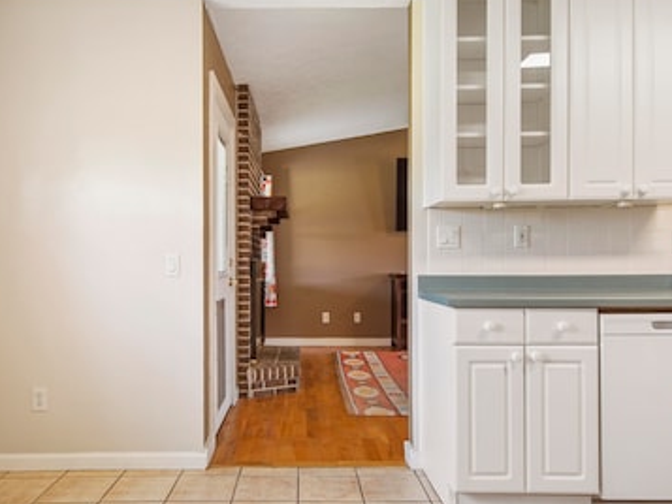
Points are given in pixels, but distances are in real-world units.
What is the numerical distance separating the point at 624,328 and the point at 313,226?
5.18 meters

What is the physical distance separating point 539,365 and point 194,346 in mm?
1508

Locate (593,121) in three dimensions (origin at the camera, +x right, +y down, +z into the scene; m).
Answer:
(1.06, -0.54, 2.58)

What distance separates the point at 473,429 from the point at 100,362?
5.55 ft

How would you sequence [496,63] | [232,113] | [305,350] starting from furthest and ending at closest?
[305,350] → [232,113] → [496,63]

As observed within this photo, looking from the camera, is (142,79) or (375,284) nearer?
(142,79)

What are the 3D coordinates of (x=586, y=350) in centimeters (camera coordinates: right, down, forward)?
(93, 37, 231)

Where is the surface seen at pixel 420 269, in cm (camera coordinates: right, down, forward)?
(39, 8, 283)

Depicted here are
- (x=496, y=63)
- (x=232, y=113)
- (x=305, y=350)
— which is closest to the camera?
(x=496, y=63)

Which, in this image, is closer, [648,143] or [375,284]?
[648,143]

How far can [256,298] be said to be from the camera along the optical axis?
5.29 meters

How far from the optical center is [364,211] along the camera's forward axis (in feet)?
24.1

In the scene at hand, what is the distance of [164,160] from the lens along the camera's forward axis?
110 inches

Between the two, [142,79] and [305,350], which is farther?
[305,350]

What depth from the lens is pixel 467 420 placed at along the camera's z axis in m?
2.30

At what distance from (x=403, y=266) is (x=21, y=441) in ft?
17.2

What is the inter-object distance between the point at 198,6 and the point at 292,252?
15.1 feet

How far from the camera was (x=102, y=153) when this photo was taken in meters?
2.78

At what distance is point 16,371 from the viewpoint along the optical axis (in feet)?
8.97

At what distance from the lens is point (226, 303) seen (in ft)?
13.2

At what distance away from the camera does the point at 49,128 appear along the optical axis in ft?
9.06

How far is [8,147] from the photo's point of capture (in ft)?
9.00

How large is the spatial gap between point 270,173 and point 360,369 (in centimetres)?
287
